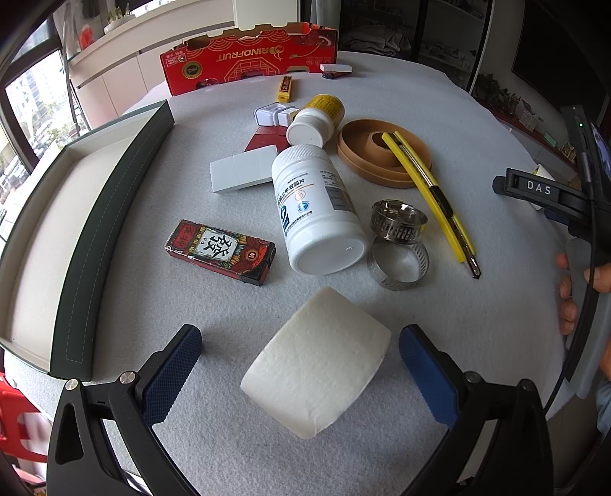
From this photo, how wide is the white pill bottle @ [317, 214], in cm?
The white pill bottle @ [317, 214] is roughly 3.6 centimetres across.
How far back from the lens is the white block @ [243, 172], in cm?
The white block @ [243, 172] has a depth from the camera of 14.5 centimetres.
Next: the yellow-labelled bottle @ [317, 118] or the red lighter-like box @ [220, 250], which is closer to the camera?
The nearer to the camera, of the yellow-labelled bottle @ [317, 118] and the red lighter-like box @ [220, 250], is the red lighter-like box.
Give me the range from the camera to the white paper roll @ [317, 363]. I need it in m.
The white paper roll @ [317, 363] lies at roughly 0.070 metres from the camera.
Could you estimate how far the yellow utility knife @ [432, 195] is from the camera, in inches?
The estimated depth of the yellow utility knife @ [432, 195] from the camera is 5.4 inches.
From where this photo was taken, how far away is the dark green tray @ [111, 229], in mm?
In camera coordinates, the dark green tray @ [111, 229] has a depth of 130 millimetres.
